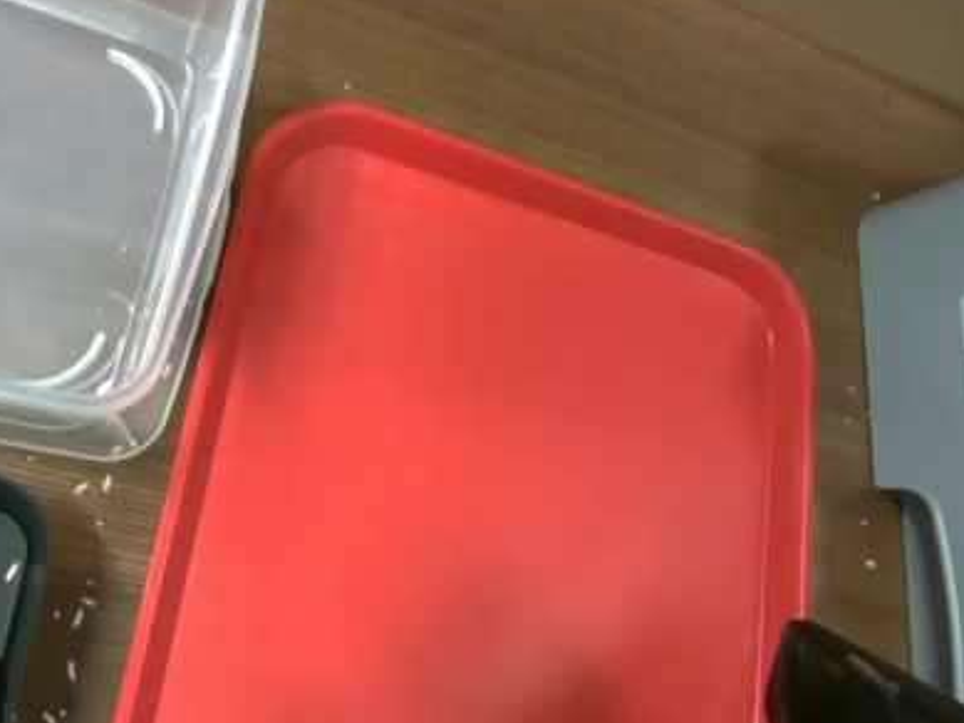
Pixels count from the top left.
Q1. fingers to the red tray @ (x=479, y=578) how far
Use meters.
A1. 0.254 m

